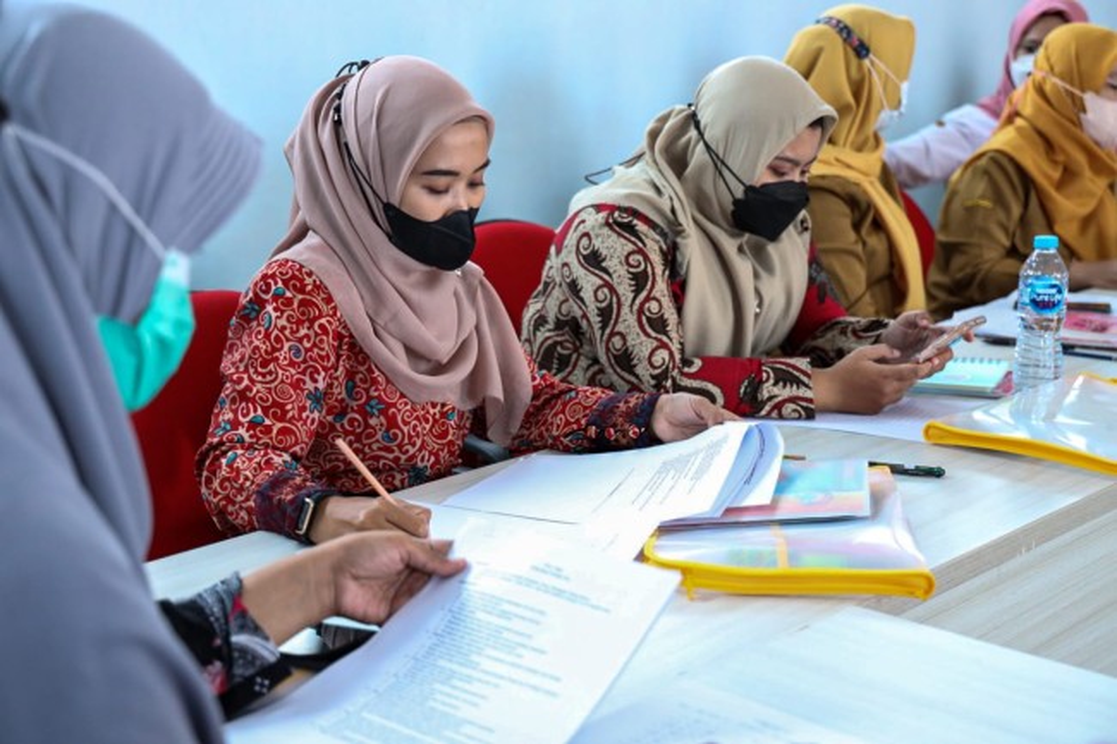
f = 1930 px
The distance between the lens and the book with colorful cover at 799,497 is 1.83 m.
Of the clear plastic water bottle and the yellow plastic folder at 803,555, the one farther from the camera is the clear plastic water bottle.
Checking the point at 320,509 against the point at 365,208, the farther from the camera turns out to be the point at 365,208.
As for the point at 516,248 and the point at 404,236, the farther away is the point at 516,248.
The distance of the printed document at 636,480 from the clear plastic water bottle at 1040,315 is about 0.79 m.
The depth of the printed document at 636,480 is 1.93 m.
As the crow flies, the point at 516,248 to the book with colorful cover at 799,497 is 0.97 m.
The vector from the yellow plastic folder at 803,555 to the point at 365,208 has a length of 0.70 m.
